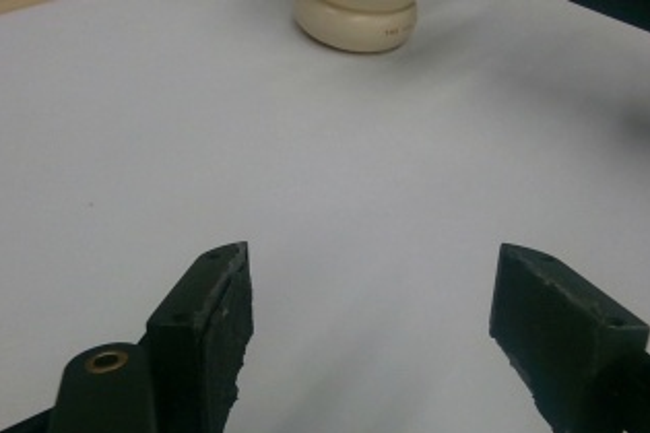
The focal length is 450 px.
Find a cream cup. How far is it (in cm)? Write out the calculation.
Location: (358, 21)
Endpoints: (298, 26), (413, 26)
Span in the image = 413 - 298 = 115 px
Actual span ≈ 9.1 cm
Distance from the camera = focal length * actual span / span in the image = 450 * 9.1 / 115 = 35.6 cm
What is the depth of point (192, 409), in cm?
7.1
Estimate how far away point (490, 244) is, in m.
0.25
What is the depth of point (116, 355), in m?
0.07
